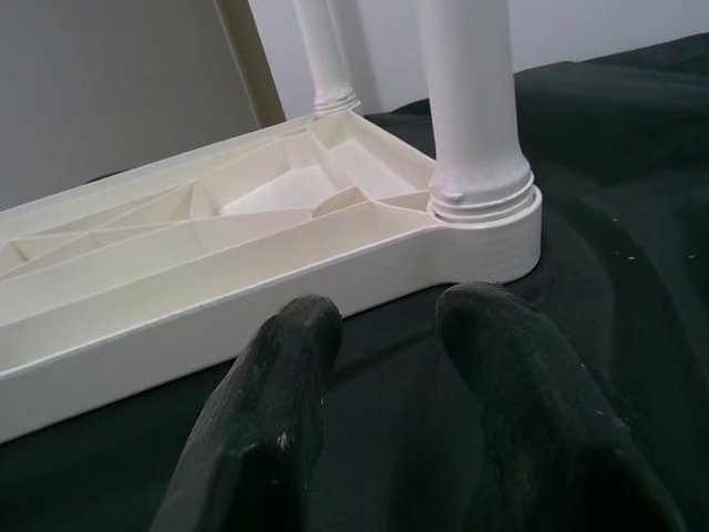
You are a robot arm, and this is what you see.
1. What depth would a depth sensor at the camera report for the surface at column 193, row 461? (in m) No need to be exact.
Roughly 0.06 metres.
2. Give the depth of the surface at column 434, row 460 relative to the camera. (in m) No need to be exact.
It's roughly 0.13 metres from the lens.
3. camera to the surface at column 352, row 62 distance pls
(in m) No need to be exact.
The depth is 0.52 metres.
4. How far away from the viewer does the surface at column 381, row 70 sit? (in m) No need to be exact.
Its depth is about 0.51 metres.
